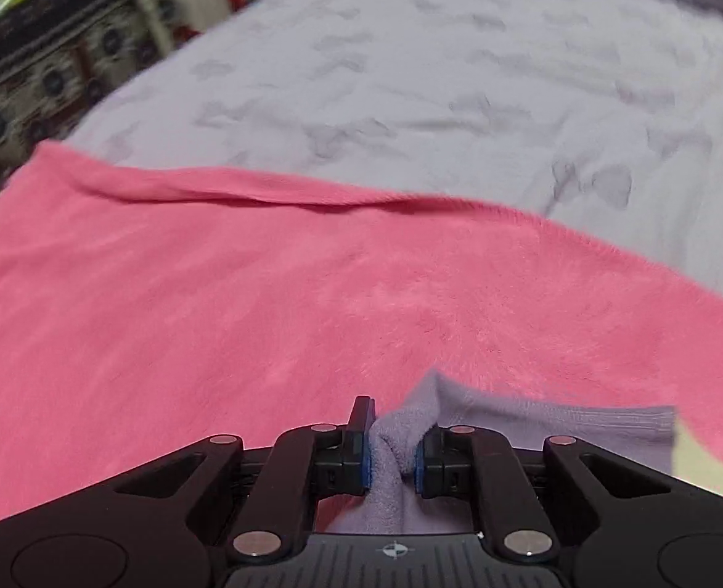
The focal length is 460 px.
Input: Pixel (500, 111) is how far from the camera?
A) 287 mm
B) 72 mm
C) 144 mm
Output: A) 287 mm
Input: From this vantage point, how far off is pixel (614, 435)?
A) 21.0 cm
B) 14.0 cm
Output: B) 14.0 cm
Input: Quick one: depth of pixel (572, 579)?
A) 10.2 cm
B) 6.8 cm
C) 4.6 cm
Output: C) 4.6 cm
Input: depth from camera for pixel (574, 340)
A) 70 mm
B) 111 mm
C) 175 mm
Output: C) 175 mm
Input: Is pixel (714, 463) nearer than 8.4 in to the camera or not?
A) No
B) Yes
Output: B) Yes
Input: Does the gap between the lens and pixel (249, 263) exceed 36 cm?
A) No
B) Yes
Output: A) No
